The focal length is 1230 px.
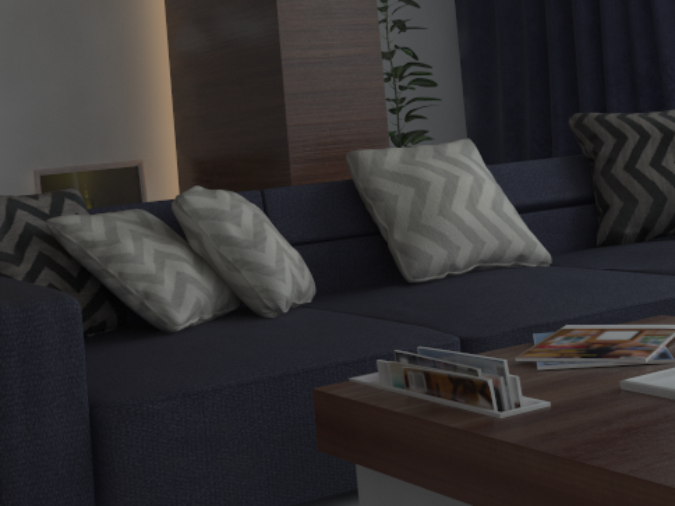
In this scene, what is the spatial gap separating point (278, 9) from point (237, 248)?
1768mm

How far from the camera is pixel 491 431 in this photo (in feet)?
5.63

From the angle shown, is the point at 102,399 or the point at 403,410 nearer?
the point at 403,410

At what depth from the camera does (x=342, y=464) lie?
8.43 ft

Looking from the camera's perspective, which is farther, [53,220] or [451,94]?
[451,94]

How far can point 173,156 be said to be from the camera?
5641mm

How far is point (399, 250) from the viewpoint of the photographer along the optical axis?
135 inches

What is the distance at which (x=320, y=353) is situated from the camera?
2603 mm

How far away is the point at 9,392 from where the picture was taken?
2.26 meters

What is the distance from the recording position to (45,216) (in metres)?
3.01

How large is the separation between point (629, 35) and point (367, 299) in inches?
99.3

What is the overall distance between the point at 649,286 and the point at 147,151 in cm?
298

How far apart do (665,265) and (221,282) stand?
1235 millimetres

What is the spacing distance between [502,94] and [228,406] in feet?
12.7

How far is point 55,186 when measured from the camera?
5350 mm

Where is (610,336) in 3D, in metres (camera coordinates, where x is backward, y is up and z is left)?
(-2.24, -0.14, -0.48)

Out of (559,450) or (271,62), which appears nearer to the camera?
(559,450)

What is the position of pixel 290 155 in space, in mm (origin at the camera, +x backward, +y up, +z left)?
(-4630, 364, 175)

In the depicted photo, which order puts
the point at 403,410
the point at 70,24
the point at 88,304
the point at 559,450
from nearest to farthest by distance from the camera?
the point at 559,450, the point at 403,410, the point at 88,304, the point at 70,24

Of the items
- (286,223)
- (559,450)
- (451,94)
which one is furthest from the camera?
(451,94)

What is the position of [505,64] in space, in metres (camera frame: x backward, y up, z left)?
(-5.97, 0.91, -0.82)

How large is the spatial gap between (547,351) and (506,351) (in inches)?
4.6

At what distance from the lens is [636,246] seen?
381 cm
